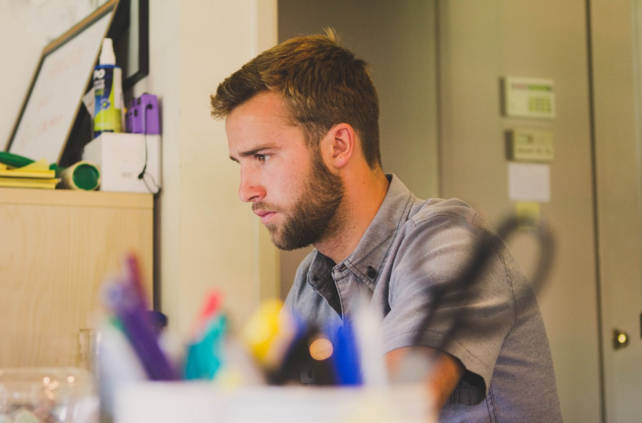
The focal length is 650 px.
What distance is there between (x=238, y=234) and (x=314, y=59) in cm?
46

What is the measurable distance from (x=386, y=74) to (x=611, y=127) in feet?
2.46

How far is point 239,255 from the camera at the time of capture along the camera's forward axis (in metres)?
1.47

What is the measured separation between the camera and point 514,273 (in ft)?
2.88

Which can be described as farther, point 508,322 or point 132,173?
point 132,173

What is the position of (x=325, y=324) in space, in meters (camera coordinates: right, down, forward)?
(0.01, 0.21, 1.19)

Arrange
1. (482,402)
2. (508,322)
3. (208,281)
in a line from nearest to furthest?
(508,322) < (482,402) < (208,281)

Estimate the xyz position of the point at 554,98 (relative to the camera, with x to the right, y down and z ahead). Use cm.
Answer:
(72, -35, 199)

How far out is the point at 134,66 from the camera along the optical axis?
5.43 ft

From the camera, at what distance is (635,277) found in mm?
1978

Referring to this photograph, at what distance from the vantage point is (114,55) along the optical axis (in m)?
1.71

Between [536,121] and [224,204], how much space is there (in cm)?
104

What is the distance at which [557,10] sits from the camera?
2012 mm

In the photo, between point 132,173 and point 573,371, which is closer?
point 132,173

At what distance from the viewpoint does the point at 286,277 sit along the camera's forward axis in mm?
1607

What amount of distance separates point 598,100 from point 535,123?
0.75 ft

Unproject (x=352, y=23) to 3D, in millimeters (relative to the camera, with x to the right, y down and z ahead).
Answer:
(88, -521, 1784)

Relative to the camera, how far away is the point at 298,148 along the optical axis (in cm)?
117

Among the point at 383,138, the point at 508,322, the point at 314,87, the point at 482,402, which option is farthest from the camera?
the point at 383,138

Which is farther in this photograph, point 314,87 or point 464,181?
point 464,181

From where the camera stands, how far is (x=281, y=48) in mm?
1224

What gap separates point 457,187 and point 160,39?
0.91 metres

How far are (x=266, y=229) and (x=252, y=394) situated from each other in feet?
4.07
